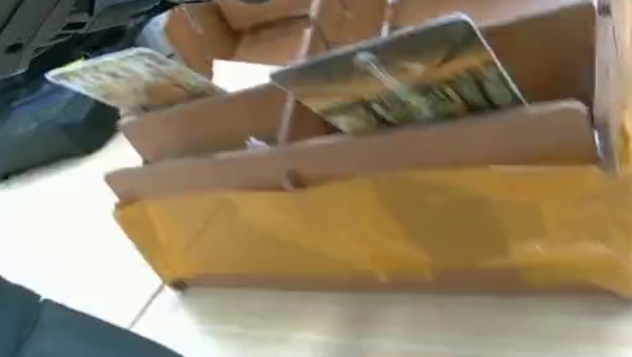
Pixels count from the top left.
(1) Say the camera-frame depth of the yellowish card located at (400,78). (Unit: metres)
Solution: 0.140
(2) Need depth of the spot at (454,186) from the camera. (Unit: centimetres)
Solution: 15.9
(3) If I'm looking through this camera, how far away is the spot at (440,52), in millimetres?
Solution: 127
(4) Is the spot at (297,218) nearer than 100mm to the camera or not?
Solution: no
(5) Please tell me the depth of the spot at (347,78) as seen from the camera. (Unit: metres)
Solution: 0.145
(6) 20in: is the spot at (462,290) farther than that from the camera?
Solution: no
